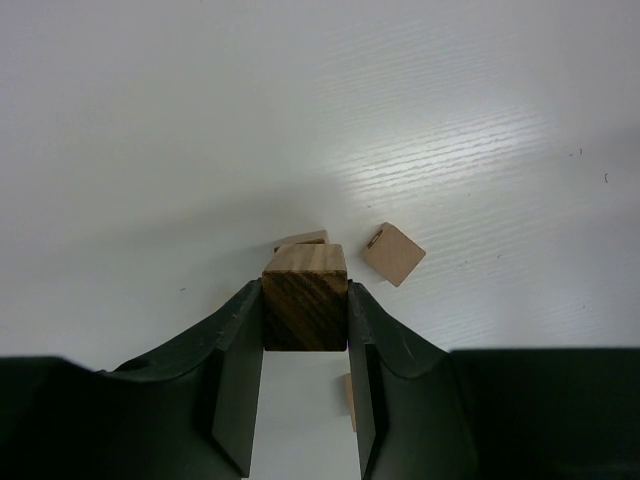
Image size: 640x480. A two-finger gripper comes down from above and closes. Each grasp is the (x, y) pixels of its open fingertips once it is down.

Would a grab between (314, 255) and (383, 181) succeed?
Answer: No

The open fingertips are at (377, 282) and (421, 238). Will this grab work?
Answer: Yes

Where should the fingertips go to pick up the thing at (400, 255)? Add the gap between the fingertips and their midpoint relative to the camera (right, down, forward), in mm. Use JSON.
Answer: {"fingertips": [[360, 227], [418, 275]], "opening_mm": 53, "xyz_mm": [46, 8, 274]}

